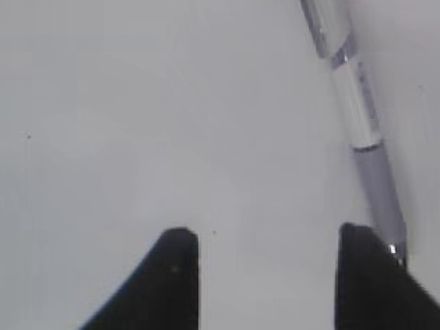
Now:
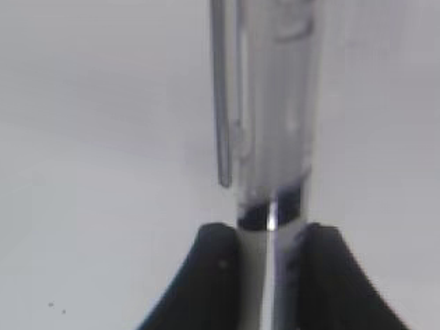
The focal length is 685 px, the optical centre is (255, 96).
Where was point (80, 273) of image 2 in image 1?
[60, 114]
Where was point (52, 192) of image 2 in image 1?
[65, 48]
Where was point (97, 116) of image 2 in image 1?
[117, 3]
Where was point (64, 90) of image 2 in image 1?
out of view
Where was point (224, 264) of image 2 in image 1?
on the gripper
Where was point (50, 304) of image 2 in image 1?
[28, 134]
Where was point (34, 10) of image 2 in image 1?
out of view
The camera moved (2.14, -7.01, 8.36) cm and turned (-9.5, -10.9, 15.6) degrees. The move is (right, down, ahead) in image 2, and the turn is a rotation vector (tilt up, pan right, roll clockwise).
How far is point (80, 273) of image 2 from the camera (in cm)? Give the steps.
In image 1: (60, 114)
Lens distortion: small
Without the rotation = (60, 114) rotated by (9.5, 10.9, -15.6) degrees = (190, 35)
Parallax in y = 35 - 273 = -238 px
Pixels from centre = 35 - 96 = -61 px
Depth = (focal length * move down - pixels from centre * move ahead) / parallax = (685 * (-7.01) - (-61) * 8.36) / (-238) = (-4801.85 - (-509.96)) / (-238) = -4291.89 / (-238) = 18.0 cm
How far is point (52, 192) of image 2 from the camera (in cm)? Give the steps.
In image 1: (65, 48)
Lens distortion: small
Without the rotation = (65, 48) rotated by (9.5, 10.9, -15.6) degrees = (175, -28)
Parallax in y = -28 - 192 = -220 px
Pixels from centre = -28 - 96 = -124 px
Depth = (focal length * move down - pixels from centre * move ahead) / parallax = (685 * (-7.01) - (-124) * 8.36) / (-220) = (-4801.85 - (-1036.64)) / (-220) = -3765.21 / (-220) = 17.1 cm
